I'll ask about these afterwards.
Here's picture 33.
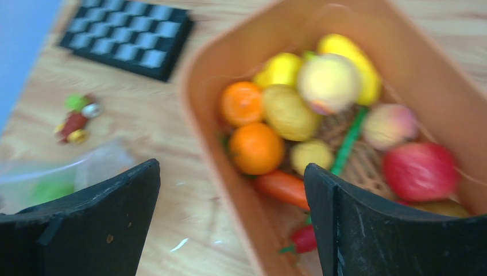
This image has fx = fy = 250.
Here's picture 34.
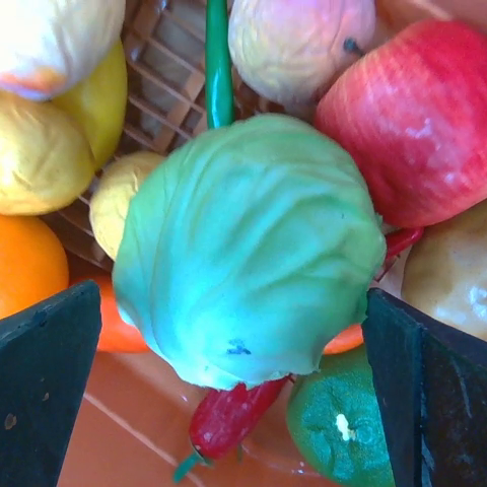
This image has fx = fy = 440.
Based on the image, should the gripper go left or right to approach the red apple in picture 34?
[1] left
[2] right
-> [2]
